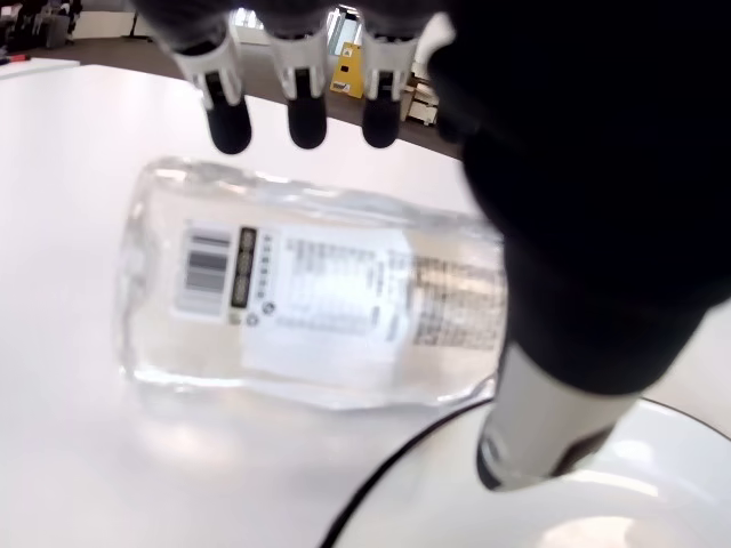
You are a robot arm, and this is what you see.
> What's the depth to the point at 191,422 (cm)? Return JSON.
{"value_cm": 11.6}
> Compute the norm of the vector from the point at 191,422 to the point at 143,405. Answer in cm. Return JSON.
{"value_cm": 1.4}
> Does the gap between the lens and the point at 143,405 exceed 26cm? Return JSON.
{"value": false}
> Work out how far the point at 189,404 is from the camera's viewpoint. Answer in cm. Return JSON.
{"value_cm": 12.0}
